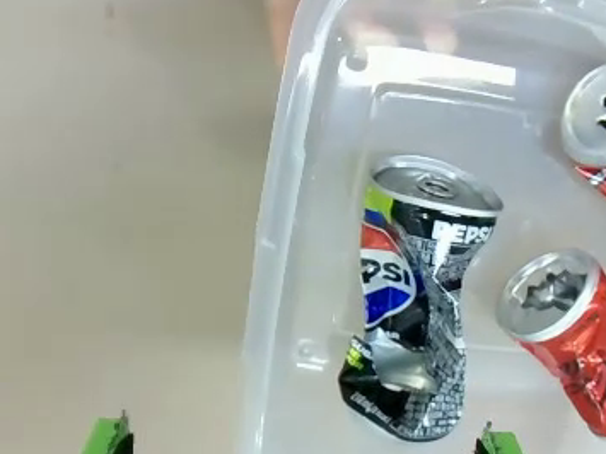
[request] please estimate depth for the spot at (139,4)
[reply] About 32.9 centimeters.
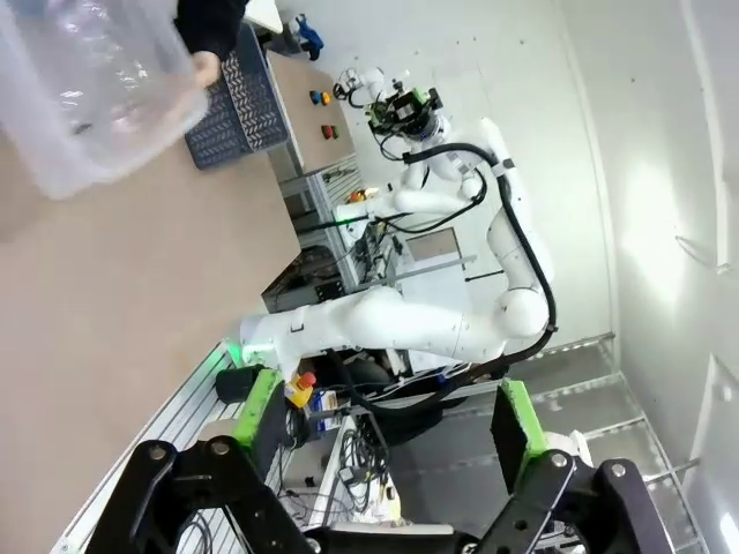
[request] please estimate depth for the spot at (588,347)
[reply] About 330.4 centimeters.
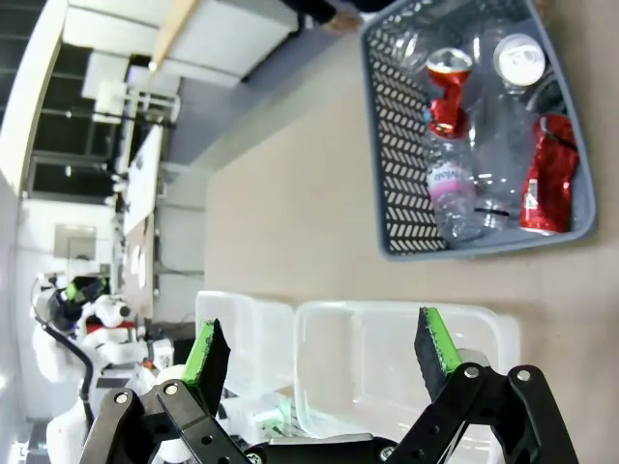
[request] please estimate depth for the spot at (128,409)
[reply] About 9.4 centimeters.
